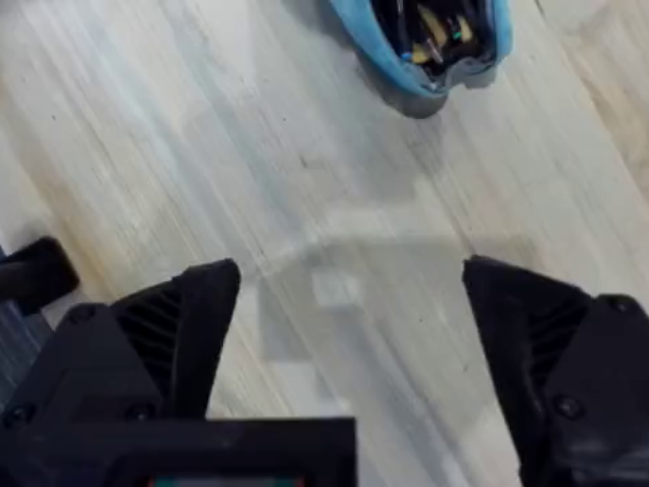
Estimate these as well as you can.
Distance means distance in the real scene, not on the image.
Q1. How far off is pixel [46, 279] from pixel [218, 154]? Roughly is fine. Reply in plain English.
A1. It's about 6 inches.

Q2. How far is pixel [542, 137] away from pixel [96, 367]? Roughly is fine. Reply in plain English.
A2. 13 inches or so.

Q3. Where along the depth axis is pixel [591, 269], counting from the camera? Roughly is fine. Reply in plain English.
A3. Somewhere near 15 inches.

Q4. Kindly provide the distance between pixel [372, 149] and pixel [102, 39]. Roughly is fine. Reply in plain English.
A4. That's roughly 9 inches.

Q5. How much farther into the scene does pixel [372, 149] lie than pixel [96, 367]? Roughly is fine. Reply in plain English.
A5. Depth difference is 10 inches.

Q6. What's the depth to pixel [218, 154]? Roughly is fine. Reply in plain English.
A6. It's roughly 15 inches from the lens.

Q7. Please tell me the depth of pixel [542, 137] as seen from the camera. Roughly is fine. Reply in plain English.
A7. The camera is 14 inches from pixel [542, 137].

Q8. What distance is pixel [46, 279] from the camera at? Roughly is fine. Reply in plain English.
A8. About 15 inches from the camera.

